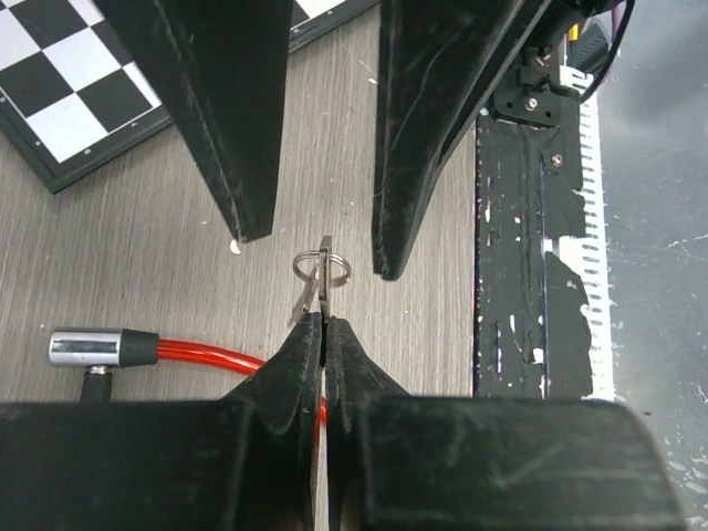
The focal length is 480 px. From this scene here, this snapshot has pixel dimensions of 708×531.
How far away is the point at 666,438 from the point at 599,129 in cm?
28.2

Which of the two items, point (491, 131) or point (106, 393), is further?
point (491, 131)

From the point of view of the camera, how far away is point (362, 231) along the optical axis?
14.56 inches

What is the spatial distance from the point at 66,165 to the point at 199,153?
0.25 metres

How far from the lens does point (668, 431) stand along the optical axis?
0.41 m

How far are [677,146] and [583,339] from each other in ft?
0.78

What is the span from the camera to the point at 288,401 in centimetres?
8.1

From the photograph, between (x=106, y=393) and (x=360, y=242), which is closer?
(x=106, y=393)

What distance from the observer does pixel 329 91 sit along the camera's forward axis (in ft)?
1.27

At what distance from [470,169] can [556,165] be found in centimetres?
8.7

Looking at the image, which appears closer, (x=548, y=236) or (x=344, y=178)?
(x=344, y=178)

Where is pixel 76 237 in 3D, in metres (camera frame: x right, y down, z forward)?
(-0.184, -0.019, 0.306)

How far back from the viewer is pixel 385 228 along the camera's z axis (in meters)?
0.10

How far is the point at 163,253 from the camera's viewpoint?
32.1 cm

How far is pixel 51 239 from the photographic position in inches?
11.86

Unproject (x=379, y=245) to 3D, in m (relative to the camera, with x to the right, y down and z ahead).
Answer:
(0.006, -0.005, 0.107)

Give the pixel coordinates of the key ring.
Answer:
(319, 263)

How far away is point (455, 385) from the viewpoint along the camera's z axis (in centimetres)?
36.7
